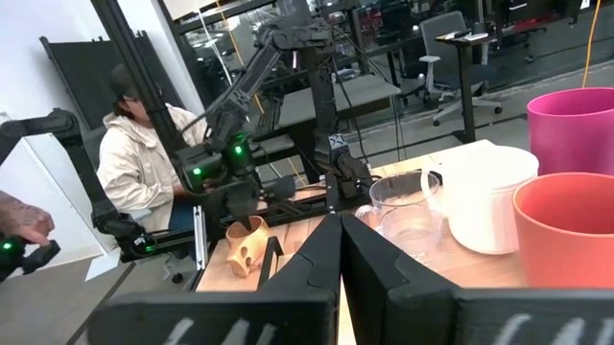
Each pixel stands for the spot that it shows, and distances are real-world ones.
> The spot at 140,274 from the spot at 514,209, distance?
About 3.03 m
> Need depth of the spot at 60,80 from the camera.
About 2.94 m
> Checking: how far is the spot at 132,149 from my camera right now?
About 1.46 m
